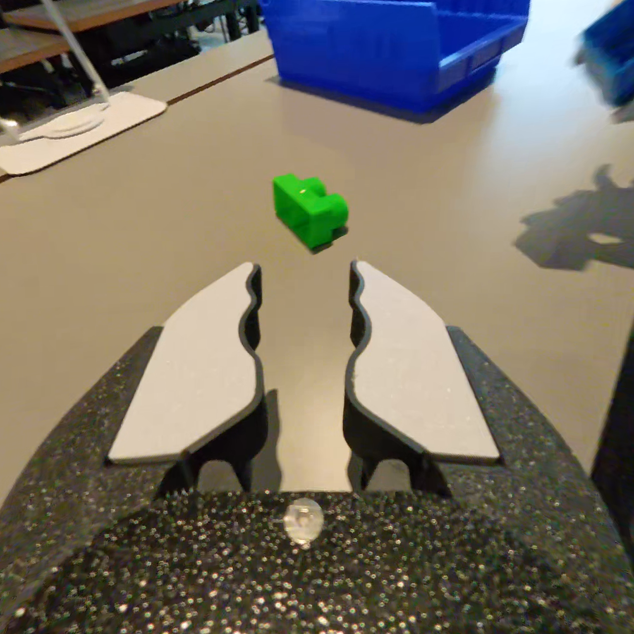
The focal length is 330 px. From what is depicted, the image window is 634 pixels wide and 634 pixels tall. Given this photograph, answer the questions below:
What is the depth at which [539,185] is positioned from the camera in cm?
28.4

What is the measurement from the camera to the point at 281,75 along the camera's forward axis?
498 millimetres

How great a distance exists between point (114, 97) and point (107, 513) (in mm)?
663

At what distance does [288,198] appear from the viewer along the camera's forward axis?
25.2cm

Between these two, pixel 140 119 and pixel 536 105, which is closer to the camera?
pixel 536 105

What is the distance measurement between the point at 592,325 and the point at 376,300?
170 mm

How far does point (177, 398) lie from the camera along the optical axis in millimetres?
74

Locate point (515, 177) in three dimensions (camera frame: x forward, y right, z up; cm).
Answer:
(29.5, 17.6, 12.6)

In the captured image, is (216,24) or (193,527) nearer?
(193,527)

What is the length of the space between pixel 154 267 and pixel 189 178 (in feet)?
0.440

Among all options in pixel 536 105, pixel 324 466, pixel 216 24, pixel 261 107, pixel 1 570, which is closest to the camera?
pixel 1 570

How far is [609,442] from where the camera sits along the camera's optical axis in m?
0.292

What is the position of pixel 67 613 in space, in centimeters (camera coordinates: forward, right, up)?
(4.3, -3.1, -3.6)

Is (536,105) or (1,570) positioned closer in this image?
(1,570)

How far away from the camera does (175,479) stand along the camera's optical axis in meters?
0.063

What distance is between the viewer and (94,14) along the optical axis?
1264 millimetres

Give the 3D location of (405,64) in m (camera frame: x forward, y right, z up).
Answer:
(0.356, 0.099, 0.282)

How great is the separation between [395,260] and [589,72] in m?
0.145

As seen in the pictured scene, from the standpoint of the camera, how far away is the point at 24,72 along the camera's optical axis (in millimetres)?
1211

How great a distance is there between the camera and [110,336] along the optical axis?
223 mm

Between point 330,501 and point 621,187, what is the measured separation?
357 millimetres

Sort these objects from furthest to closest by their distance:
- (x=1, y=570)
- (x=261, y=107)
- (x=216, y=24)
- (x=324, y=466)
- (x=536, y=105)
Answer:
(x=216, y=24) > (x=261, y=107) > (x=536, y=105) > (x=324, y=466) > (x=1, y=570)

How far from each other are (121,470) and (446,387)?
0.069 m
